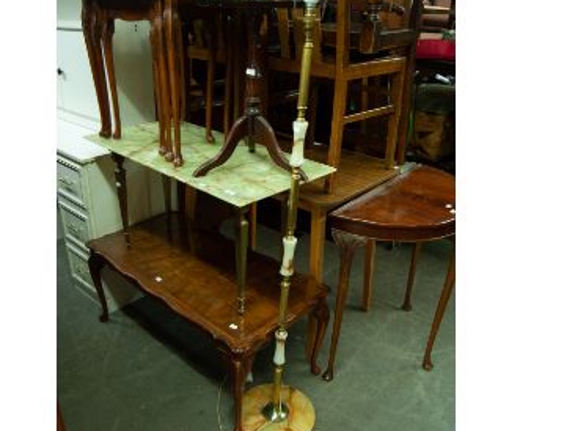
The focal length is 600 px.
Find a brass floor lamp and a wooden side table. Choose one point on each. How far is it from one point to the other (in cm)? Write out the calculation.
Brass floor lamp: at (277, 398), depth ≈ 190.9 cm
Wooden side table: at (401, 222), depth ≈ 183.0 cm
Difference across the image ≈ 67.0 cm
Depth difference = 190.9 - 183.0 = 7.9 cm
Distance = √(difference across the image² + depth difference²) = √(67.0² + 7.9²) = 67.5 cm
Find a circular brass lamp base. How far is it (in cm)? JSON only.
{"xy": [278, 427], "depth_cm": 191.3}
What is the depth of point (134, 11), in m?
1.819
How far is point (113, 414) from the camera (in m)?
1.983
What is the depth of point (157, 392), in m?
2.069
